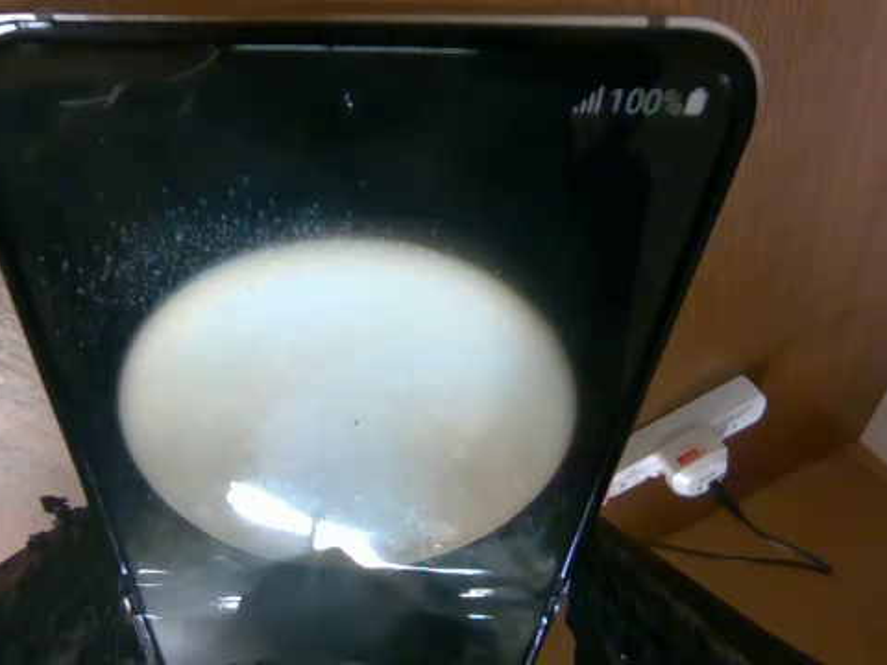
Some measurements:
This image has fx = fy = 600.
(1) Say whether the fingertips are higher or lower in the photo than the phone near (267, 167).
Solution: Lower.
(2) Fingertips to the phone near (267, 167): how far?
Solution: About 0.062 m.
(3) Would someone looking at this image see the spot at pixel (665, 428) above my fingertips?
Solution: Yes.
